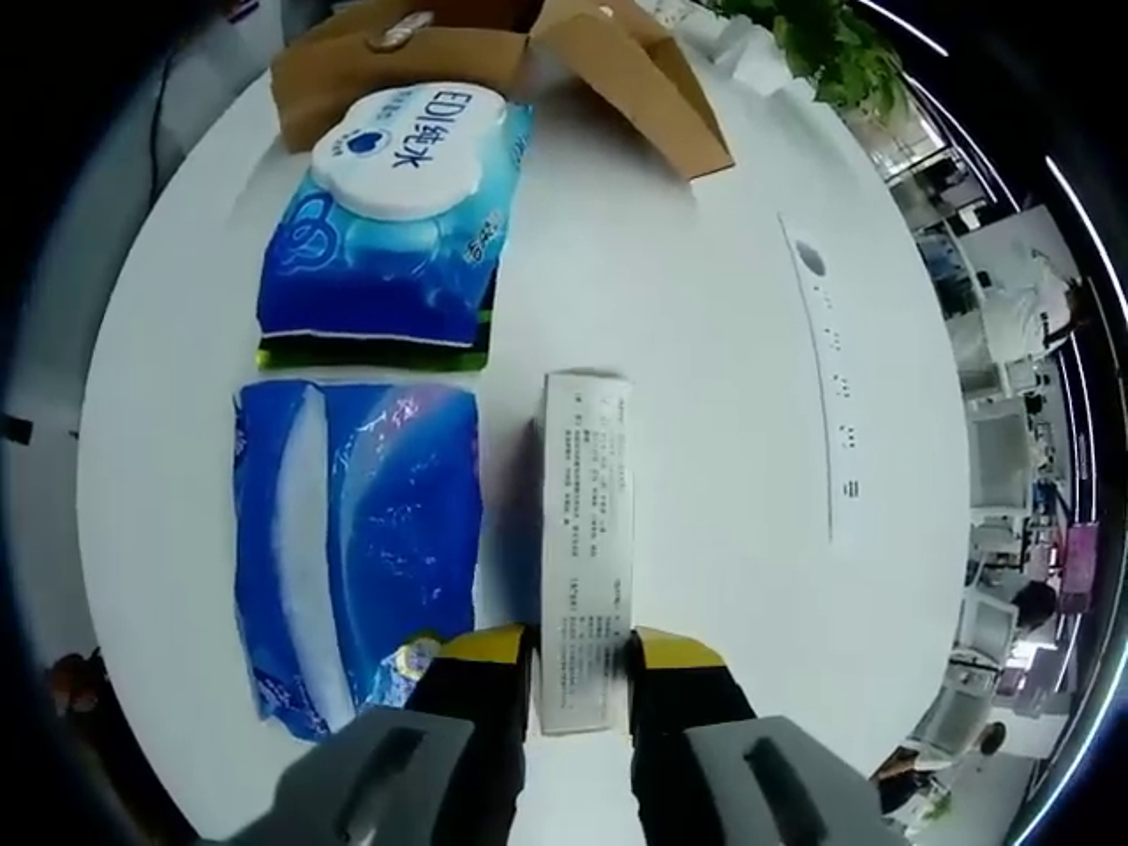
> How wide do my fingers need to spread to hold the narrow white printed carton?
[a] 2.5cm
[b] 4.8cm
[a] 2.5cm
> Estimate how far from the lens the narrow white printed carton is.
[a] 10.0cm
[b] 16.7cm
[a] 10.0cm
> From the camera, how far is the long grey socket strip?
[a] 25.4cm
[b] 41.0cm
[a] 25.4cm
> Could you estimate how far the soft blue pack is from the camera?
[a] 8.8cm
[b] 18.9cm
[a] 8.8cm
